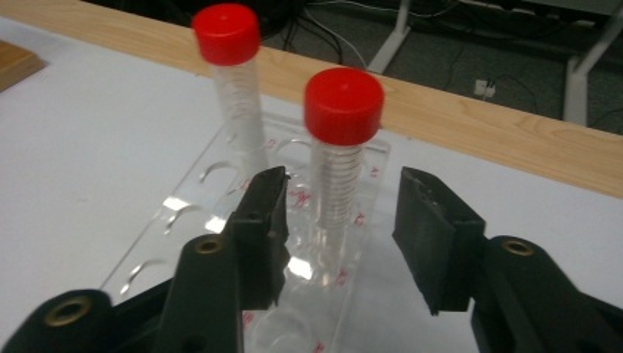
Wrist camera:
Query: Now determine: the surface at <560, 153> or the surface at <332, 186>, which is farther from the camera?
Result: surface at <560, 153>
Query: Please tell me whether the surface at <216, 33> or the surface at <112, 122> is farther from the camera.
Result: surface at <112, 122>
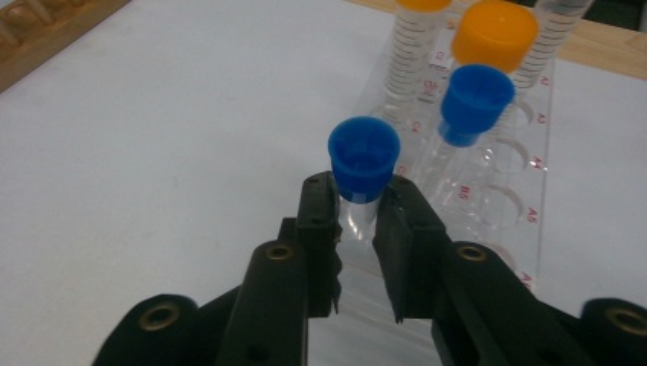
Query: Now determine: the surface at <211, 278> or the surface at <394, 66>, which is farther from the camera?
Result: surface at <211, 278>
Query: Please tell me whether the surface at <247, 275> or the surface at <153, 244> is farther from the camera.
Result: surface at <153, 244>
